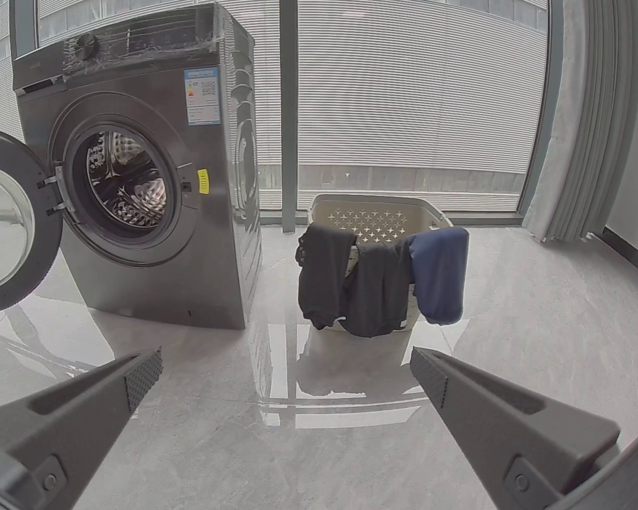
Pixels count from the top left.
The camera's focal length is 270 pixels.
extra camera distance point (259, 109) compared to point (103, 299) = 375 mm.
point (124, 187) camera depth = 793 mm.
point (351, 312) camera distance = 682 mm.
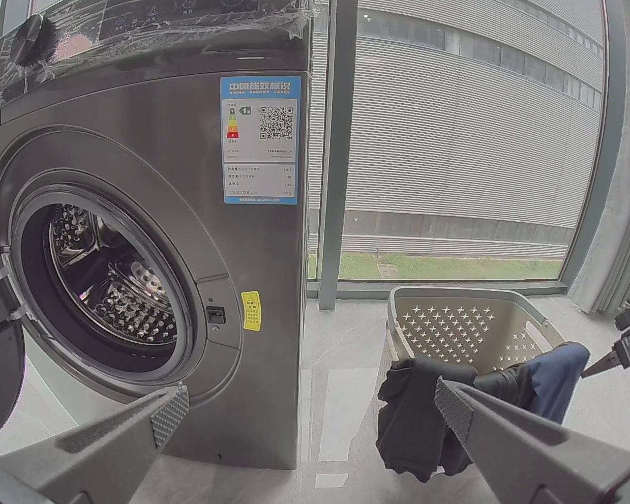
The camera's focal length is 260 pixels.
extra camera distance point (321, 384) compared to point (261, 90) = 546 mm.
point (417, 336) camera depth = 649 mm.
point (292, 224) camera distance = 245 mm.
